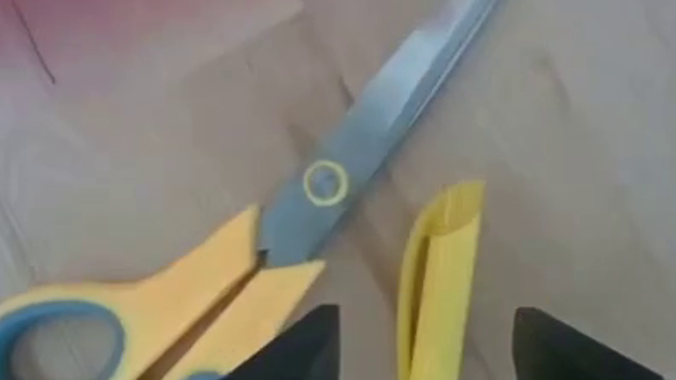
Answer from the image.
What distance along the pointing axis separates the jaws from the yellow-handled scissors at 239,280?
approximately 2.8 cm
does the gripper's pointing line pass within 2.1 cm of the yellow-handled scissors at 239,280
no
